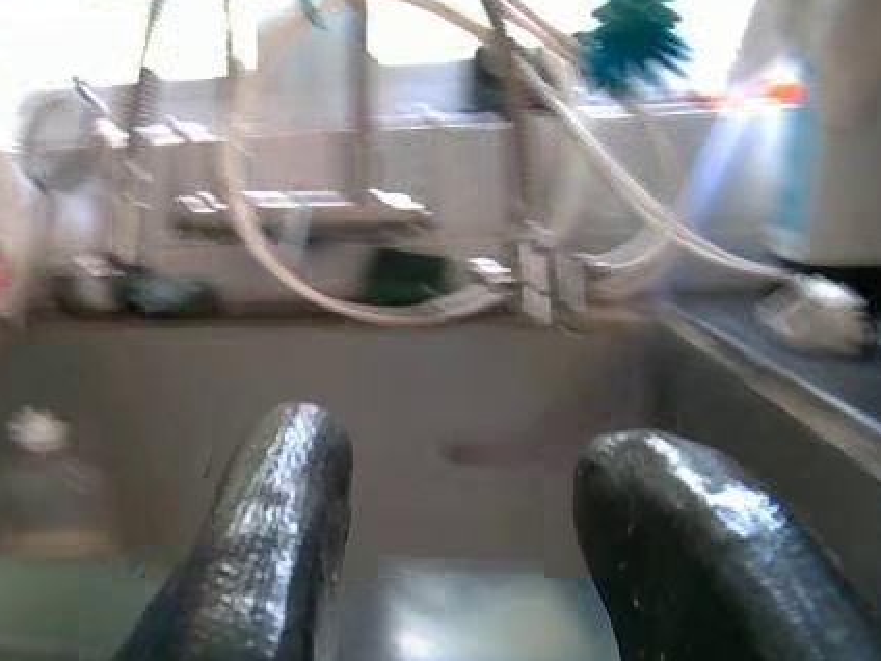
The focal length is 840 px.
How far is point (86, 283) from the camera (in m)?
0.615
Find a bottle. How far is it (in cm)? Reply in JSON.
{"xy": [57, 495], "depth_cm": 57.8}
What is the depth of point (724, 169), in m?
0.548
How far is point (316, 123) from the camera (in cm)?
60.5
